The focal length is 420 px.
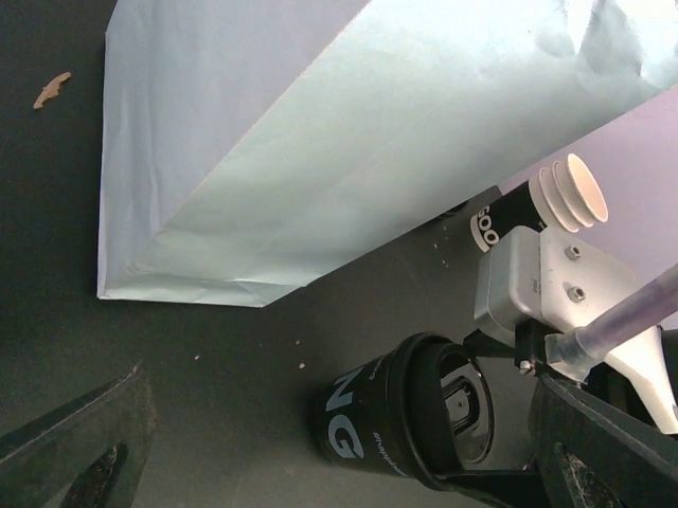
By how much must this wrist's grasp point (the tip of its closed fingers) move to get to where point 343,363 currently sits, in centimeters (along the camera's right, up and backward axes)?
(0.2, -5.2, -23.8)

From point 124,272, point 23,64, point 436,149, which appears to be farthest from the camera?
point 23,64

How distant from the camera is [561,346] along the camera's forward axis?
0.13 meters

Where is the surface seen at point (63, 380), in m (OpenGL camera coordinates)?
(-0.142, -0.064, -0.211)

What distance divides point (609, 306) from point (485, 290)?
1.58 inches

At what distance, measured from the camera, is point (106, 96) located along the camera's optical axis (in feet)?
0.92

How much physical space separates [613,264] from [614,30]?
7.8 cm

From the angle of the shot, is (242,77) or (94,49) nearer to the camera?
(242,77)

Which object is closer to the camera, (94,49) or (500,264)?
(500,264)

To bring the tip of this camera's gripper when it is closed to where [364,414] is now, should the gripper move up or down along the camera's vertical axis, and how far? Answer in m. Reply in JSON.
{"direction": "down", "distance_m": 0.058}

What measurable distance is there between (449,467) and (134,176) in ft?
0.72

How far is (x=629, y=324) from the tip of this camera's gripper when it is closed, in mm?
82

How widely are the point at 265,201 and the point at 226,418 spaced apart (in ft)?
0.50

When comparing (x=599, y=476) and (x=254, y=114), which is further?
(x=254, y=114)

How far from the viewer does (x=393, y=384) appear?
0.751 feet

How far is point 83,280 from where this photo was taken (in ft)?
0.77

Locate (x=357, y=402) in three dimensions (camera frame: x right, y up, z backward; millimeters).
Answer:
(10, -87, -248)

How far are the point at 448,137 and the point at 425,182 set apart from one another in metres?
0.03

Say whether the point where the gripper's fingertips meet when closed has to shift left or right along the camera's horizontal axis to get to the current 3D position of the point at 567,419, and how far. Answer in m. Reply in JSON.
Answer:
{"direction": "right", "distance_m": 0.043}

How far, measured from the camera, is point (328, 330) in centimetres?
33.6

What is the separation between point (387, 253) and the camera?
423 millimetres

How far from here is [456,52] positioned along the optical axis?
125 millimetres

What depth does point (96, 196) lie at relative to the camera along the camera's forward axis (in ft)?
0.85

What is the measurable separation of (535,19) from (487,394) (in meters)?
0.20

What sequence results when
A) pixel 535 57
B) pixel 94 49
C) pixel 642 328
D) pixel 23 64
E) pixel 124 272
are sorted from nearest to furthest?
pixel 642 328 < pixel 535 57 < pixel 124 272 < pixel 23 64 < pixel 94 49

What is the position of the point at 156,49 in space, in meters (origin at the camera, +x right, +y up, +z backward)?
(-0.087, 0.098, -0.194)

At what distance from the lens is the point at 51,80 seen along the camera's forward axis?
0.27 m
